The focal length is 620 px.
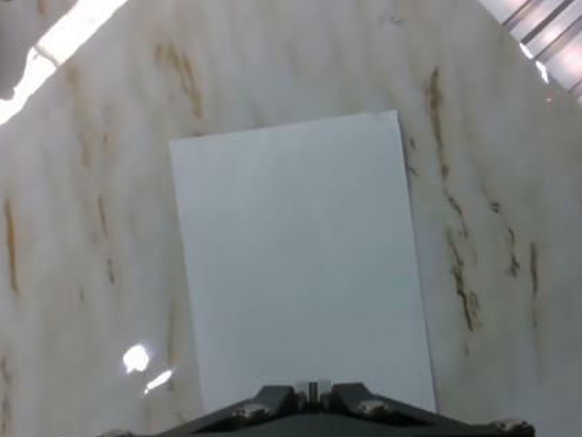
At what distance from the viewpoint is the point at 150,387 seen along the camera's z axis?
0.590m

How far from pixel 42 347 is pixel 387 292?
13.03 inches

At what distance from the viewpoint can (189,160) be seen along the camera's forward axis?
0.577m

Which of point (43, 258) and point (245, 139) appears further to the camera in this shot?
point (43, 258)

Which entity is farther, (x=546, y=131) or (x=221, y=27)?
(x=221, y=27)

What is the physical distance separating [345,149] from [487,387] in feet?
0.789

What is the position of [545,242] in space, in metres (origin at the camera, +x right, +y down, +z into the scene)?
(0.216, 0.020, 0.521)

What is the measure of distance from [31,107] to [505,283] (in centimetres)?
46.2

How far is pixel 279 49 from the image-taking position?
1.832ft

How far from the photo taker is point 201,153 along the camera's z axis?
575mm

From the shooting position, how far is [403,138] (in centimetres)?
54.1

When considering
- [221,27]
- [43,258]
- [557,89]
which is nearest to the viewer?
[557,89]

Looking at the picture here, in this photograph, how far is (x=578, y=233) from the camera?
1.694 ft

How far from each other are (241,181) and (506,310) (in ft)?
0.847

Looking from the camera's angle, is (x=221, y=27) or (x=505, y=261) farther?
(x=221, y=27)

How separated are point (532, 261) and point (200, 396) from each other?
1.051ft

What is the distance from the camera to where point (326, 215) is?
1.821 ft

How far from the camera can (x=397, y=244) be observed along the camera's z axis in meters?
0.544

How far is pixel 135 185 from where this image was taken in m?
0.587

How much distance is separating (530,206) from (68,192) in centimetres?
41.8

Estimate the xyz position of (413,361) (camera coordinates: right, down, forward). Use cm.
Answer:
(10.8, 12.5, 54.4)

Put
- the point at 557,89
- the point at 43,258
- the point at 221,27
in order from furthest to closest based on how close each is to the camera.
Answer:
the point at 43,258
the point at 221,27
the point at 557,89

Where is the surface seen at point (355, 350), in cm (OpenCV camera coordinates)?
(5.7, 11.7, 55.3)
